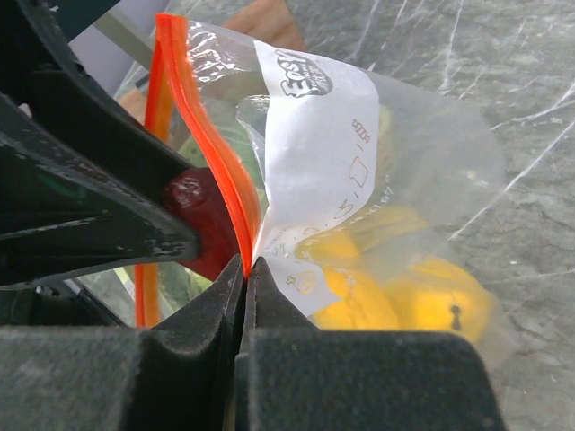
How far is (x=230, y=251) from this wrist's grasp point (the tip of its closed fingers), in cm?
1.5

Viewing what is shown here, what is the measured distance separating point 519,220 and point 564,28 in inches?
7.89

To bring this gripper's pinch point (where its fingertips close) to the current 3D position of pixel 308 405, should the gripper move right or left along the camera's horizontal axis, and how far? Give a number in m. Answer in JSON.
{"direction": "right", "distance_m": 0.017}

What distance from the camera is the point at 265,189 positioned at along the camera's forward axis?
0.127 meters

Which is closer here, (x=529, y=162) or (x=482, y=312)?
(x=482, y=312)

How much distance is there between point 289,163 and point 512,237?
0.928 ft

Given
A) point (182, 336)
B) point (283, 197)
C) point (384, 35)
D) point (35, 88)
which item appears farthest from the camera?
point (384, 35)

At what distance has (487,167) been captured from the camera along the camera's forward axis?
14.57 inches

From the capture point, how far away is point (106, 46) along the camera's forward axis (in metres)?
0.761

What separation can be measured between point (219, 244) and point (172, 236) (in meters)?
0.019

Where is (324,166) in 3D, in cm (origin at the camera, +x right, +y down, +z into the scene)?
(1.3, -1.8, 14.1)

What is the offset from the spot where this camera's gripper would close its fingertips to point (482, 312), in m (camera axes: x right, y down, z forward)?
(0.171, 0.059, 0.172)

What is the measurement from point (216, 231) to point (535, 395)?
28.0 cm

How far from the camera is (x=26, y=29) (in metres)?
0.145

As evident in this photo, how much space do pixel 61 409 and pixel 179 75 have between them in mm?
128

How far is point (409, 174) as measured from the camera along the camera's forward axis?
38.9 cm

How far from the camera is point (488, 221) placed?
1.159ft

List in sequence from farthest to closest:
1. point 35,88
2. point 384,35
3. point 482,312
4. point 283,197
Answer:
point 384,35 → point 482,312 → point 35,88 → point 283,197

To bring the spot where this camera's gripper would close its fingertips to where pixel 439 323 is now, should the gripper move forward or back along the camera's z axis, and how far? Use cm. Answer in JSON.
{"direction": "forward", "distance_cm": 14.4}

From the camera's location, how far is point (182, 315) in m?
0.086

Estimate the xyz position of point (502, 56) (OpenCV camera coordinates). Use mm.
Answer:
(217, -161, 404)

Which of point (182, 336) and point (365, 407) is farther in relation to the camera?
point (182, 336)

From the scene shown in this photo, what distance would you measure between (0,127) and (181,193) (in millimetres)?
69

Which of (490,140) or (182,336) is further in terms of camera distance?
(490,140)

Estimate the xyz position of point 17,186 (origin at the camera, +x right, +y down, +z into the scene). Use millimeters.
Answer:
(-96, -10, 131)

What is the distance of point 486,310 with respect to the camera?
1.063 ft

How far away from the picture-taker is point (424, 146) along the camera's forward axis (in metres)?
0.396
